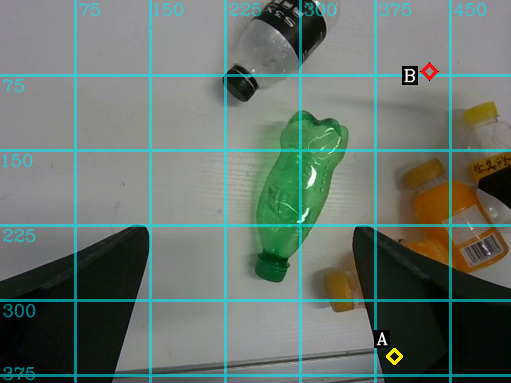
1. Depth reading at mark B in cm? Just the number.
39.2
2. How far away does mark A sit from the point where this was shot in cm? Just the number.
10.3
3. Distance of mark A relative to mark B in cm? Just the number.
38.2
